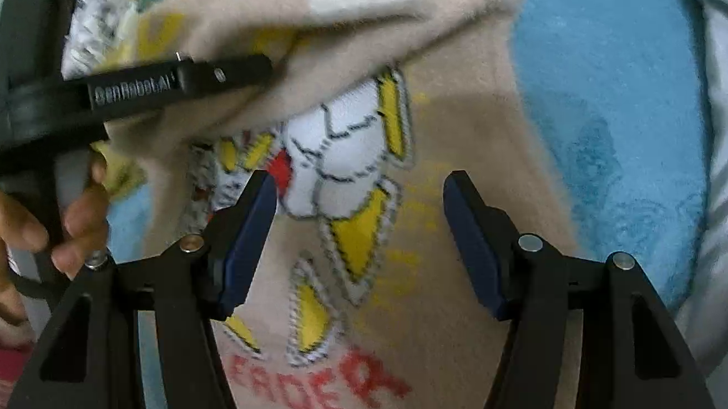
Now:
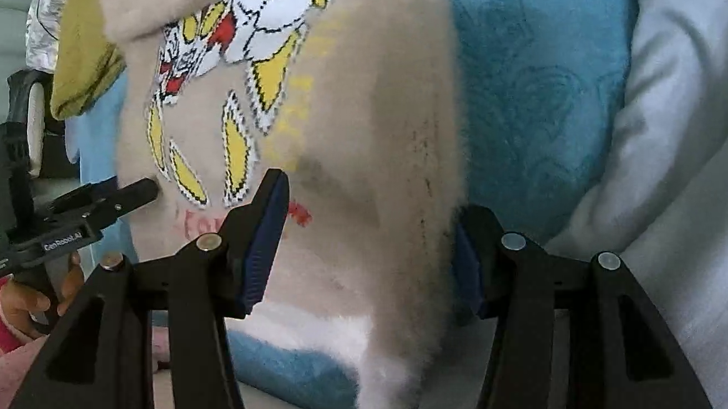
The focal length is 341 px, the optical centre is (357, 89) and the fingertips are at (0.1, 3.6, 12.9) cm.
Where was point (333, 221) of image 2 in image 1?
[437, 395]
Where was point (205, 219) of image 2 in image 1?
[262, 370]
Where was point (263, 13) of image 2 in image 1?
[326, 155]
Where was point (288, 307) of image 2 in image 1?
out of view
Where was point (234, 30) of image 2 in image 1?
[290, 171]
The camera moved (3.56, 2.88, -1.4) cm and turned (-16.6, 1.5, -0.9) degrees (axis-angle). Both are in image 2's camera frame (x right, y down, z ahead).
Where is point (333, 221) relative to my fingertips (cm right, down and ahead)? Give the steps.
Same point in image 1: (437, 395)
Lens distortion: too large to triangulate
Depth by eye ~ 12.6 cm
Right of the camera ~ -0.9 cm
Down from the camera ~ 5.1 cm
From the fingertips = (right, down, depth) - fingertips = (-0.9, 5.1, 12.6) - (0.1, 3.6, 12.9) = (-1.0, 1.5, -0.3) cm
Between the fingers? maybe
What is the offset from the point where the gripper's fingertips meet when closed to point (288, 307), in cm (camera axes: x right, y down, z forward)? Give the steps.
Same point in image 1: out of view, so can't triangulate
Depth by eye ~ 13.9 cm
Right of the camera ~ -3.3 cm
Down from the camera ~ 10.6 cm
From the fingertips = (right, down, depth) - fingertips = (-3.3, 10.6, 13.9) - (0.1, 3.6, 12.9) = (-3.4, 7.0, 1.0) cm
Between the fingers? no
